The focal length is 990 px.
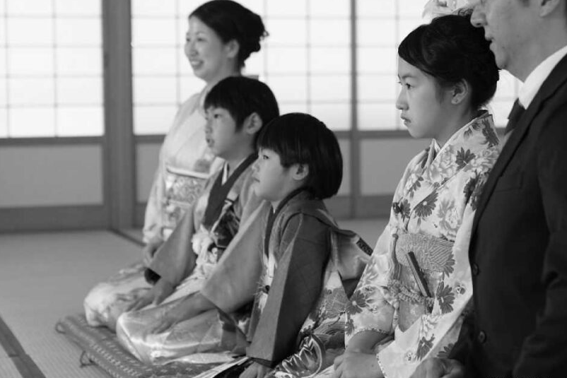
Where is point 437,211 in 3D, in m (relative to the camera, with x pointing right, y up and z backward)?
(0.31, -0.05, -2.01)

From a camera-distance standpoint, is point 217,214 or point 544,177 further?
point 217,214

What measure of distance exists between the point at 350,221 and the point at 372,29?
4.90ft

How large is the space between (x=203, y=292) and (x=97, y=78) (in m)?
4.35

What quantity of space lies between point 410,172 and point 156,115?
207 inches

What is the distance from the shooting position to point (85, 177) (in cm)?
712

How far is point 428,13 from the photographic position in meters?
2.11

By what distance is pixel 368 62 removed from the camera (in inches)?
300

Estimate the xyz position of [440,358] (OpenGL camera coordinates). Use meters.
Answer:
(0.28, -0.30, -1.79)

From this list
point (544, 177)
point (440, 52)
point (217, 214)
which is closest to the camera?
point (544, 177)

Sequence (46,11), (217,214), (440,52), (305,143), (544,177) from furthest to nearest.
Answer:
(46,11) > (217,214) > (305,143) > (440,52) > (544,177)

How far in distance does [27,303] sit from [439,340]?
3.00 metres

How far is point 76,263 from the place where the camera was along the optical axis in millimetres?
5569

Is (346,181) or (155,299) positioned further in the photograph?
(346,181)

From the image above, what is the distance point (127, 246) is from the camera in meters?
6.18

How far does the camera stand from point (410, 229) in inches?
81.6

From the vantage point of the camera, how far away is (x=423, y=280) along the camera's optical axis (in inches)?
80.4

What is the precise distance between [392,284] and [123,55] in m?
5.23

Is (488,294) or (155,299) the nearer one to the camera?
(488,294)

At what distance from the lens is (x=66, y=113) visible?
7.09 metres

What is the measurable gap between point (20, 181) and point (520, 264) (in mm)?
5900

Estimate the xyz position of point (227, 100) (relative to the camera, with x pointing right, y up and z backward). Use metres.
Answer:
(-0.18, 0.29, -3.25)

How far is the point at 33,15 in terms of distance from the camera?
6.98 metres
